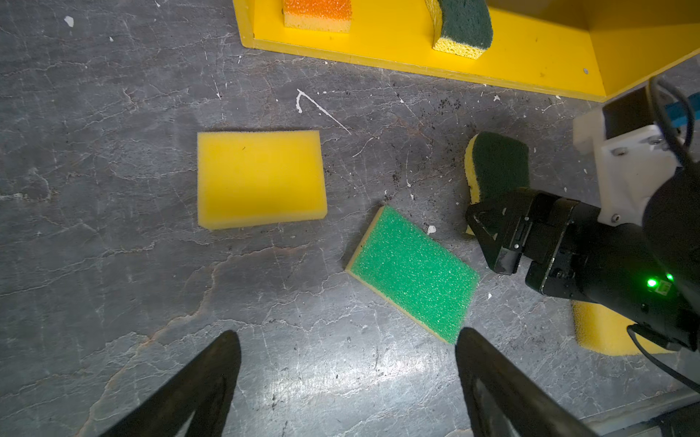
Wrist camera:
If a divider were set up midway between the yellow sponge at column 260, row 180 and the bright green sponge at column 412, row 272, which compartment would the bright green sponge at column 412, row 272 end up in, from the camera's view: right or left?
Answer: right
To set a cup at the far left of the pair in the image, next to which object should it go, the bright green sponge at column 412, row 272 or the yellow sponge at column 260, row 180?
Answer: the yellow sponge
